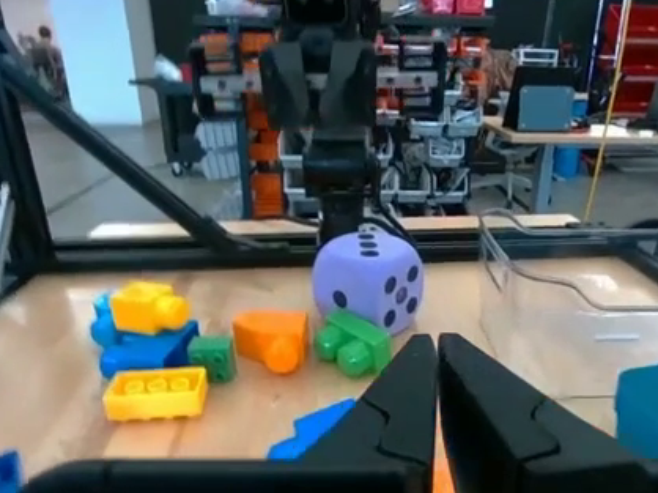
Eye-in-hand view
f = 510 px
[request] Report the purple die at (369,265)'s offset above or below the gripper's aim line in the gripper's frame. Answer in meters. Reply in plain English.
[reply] The TCP, moving up or down in the gripper's frame to center on the purple die at (369,265), needs to go 0.099 meters down.
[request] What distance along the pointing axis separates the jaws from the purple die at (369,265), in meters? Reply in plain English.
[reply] The forward offset of the purple die at (369,265) from the gripper's fingertips along the approach axis is 0.317 meters.
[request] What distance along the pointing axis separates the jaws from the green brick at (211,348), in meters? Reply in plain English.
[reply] The forward offset of the green brick at (211,348) from the gripper's fingertips along the approach axis is 0.250 meters.
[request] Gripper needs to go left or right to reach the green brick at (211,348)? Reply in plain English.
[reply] Horizontally, the green brick at (211,348) is offset from the gripper to the left.
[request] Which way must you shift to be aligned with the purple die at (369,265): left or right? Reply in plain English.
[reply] To line up with the purple die at (369,265), the gripper must shift left.
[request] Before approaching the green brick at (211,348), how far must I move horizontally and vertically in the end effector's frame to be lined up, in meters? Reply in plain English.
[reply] The sideways and vertical offset from the gripper's axis to the green brick at (211,348) is 0.145 meters left and 0.143 meters down.
